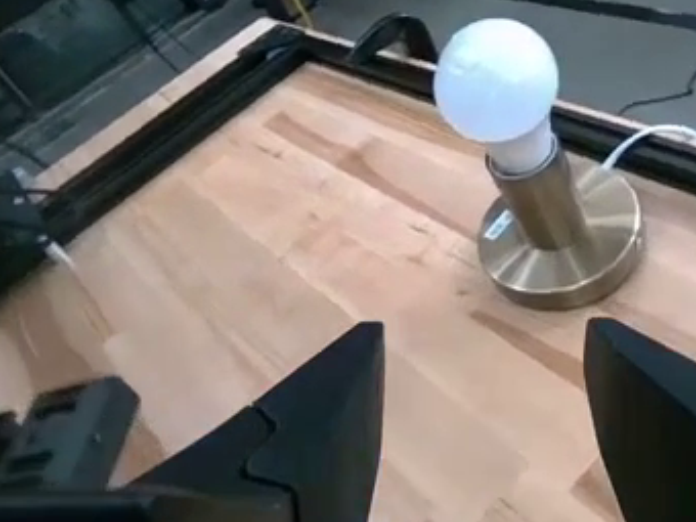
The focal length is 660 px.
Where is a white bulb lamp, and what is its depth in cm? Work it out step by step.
Pixel: (563, 226)
Edges: (499, 19), (579, 303)
Span in pixels = √((579 − 499)² + (303 − 19)²) = 295 px
Real span ≈ 15.5 cm
Depth = focal length × real span ÷ span in pixels = 660 × 15.5 ÷ 295 = 34.7 cm
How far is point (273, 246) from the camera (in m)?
0.503
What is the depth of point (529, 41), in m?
0.300
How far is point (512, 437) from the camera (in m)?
0.326
